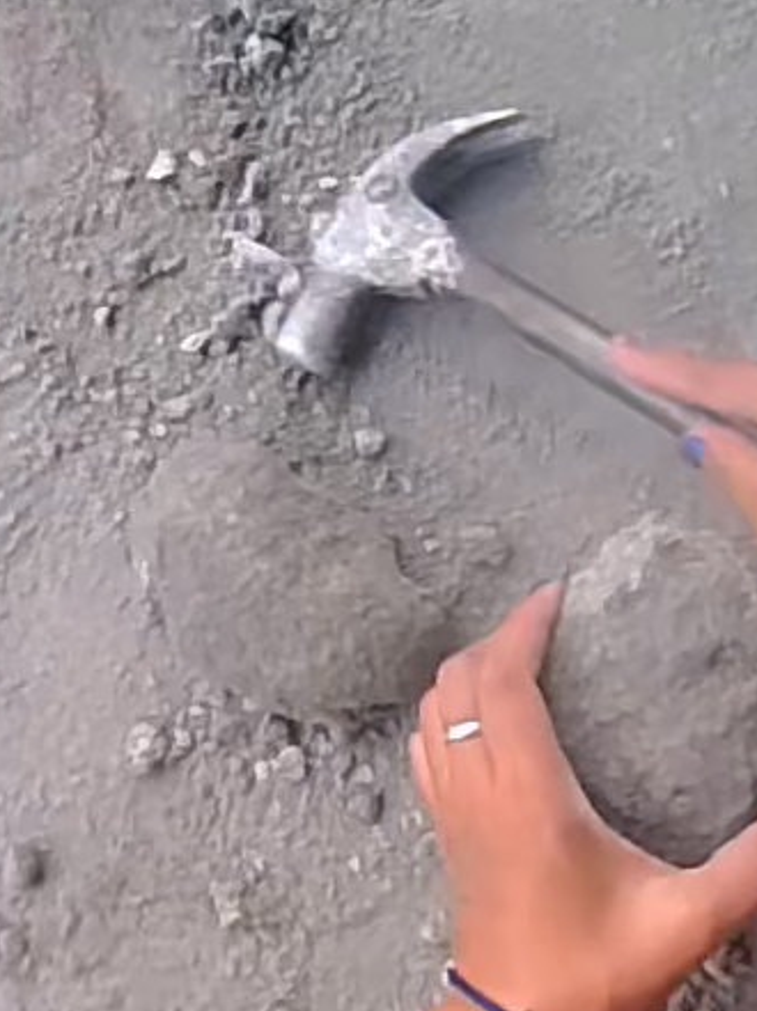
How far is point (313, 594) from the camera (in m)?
0.47
